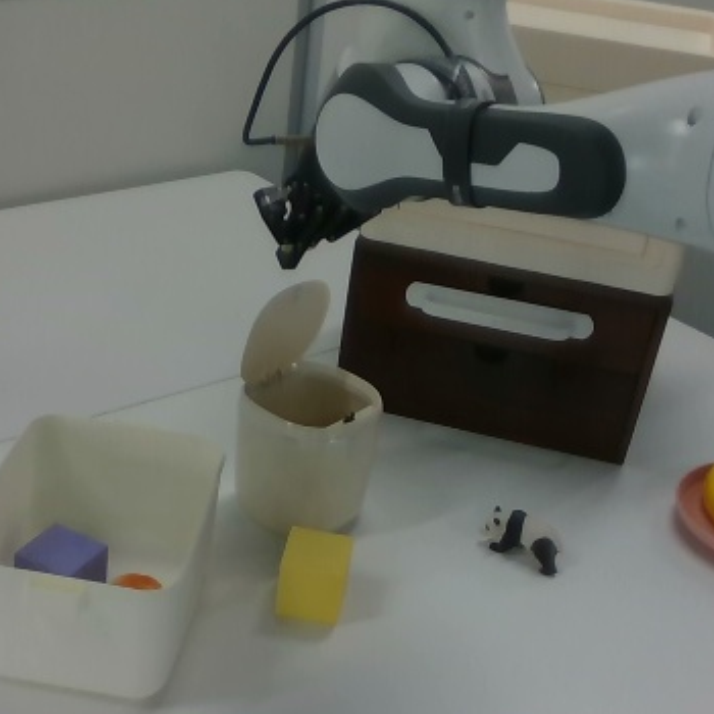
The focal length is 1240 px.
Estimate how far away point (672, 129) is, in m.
0.723
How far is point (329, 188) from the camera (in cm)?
106.0
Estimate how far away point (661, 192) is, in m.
0.735
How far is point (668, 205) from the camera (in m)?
0.737
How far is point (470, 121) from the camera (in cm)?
79.4
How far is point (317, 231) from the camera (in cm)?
114.4
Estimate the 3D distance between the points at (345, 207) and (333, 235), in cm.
5.3
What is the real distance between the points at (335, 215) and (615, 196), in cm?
40.6
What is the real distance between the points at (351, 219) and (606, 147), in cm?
43.4
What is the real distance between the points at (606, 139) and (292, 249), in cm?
46.6
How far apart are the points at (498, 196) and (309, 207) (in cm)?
33.4
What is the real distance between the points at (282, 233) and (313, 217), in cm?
3.4
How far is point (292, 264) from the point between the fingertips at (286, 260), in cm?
1.1
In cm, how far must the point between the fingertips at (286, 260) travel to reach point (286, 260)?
1.5
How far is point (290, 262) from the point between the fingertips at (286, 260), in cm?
1.6
